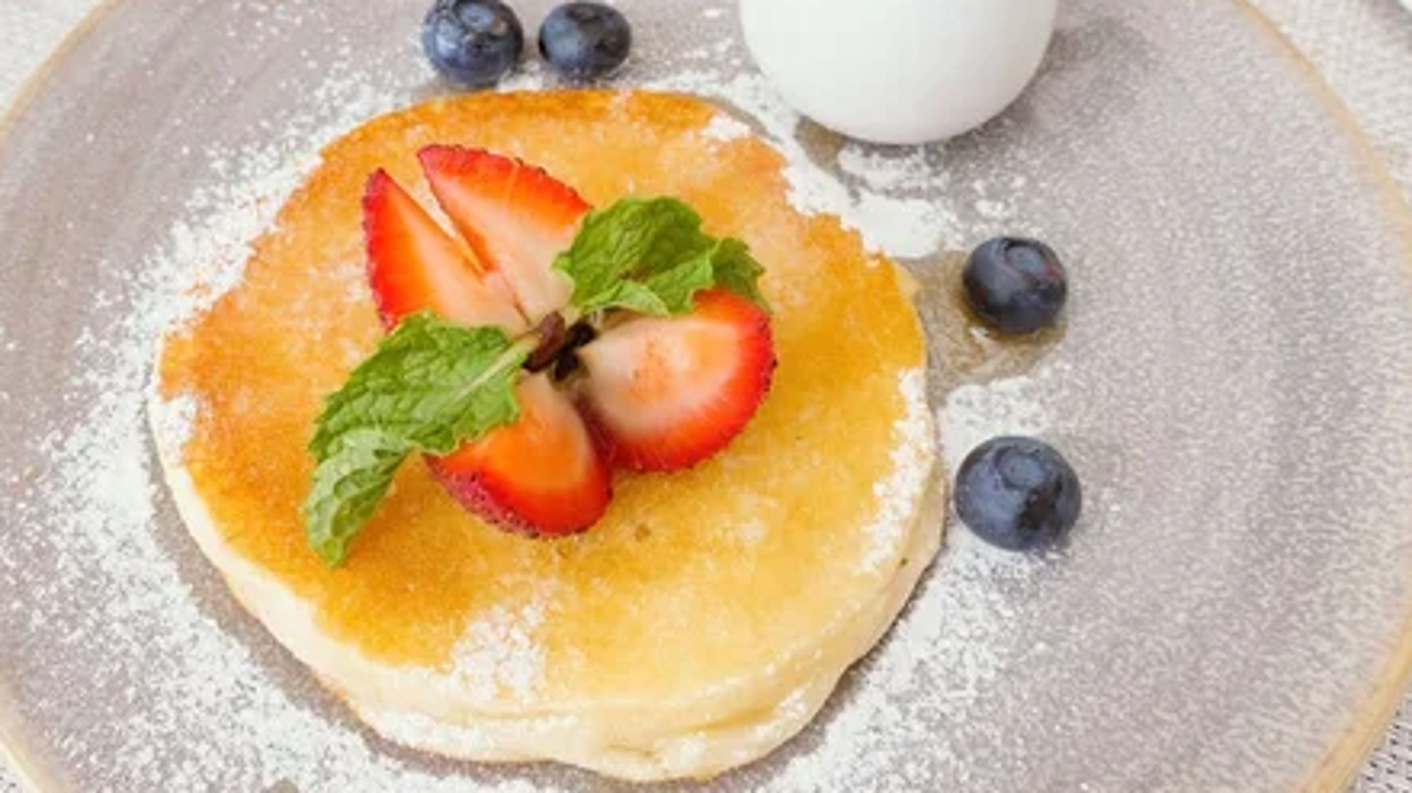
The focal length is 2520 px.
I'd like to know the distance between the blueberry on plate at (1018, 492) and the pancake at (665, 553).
Roughly 5 centimeters

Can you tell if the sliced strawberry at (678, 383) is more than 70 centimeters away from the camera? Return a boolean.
False

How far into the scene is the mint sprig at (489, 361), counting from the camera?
Roughly 31 centimeters

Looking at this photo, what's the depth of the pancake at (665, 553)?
Roughly 32 centimeters

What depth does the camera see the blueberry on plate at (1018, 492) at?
Roughly 32 centimeters

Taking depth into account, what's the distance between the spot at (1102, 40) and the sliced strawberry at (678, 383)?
Roughly 11 centimeters

